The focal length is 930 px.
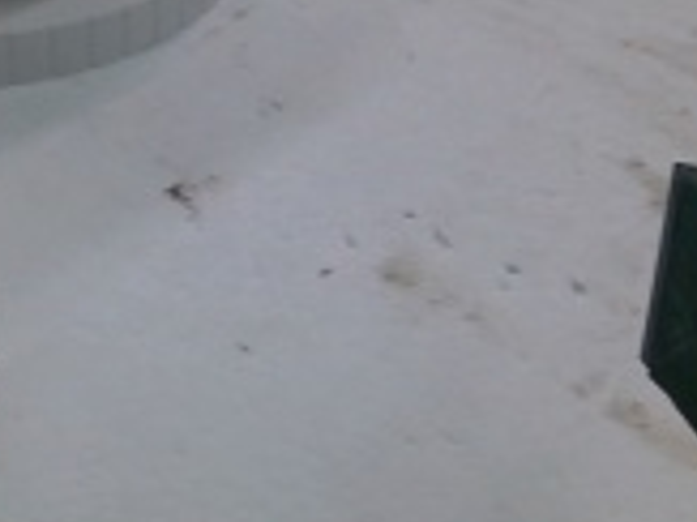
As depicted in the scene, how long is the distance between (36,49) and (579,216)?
0.441 ft

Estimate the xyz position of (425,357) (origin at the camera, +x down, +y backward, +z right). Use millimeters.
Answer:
(18, -182, 14)

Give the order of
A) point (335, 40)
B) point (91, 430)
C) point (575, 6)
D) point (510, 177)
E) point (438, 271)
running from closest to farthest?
point (91, 430) < point (438, 271) < point (510, 177) < point (335, 40) < point (575, 6)

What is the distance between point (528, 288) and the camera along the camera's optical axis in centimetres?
20.0

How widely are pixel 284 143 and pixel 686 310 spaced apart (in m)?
0.131

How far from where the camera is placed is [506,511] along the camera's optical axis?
0.528 ft

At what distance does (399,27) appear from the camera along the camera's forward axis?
26.8 cm

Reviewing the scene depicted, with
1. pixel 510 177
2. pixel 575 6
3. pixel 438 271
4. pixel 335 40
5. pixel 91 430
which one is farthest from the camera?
pixel 575 6

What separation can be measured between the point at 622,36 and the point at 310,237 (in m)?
0.142

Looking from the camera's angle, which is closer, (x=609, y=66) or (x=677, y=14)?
(x=609, y=66)

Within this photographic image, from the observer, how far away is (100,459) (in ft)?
0.494

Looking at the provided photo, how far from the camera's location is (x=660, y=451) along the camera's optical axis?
0.580 feet

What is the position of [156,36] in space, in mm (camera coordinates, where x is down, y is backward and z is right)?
(-60, -238, -51)

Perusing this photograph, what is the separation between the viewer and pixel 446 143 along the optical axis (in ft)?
0.762

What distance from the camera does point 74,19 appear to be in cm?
21.9

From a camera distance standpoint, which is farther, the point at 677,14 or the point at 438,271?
the point at 677,14

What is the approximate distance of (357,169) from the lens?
0.218 m

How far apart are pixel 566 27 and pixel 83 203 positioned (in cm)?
16.3

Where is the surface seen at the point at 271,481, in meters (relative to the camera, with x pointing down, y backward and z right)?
(0.036, -0.155, -0.013)

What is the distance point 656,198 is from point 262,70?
102 millimetres

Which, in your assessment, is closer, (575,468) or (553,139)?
(575,468)

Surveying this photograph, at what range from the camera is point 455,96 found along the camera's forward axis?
247mm

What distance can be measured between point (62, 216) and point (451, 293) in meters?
0.082
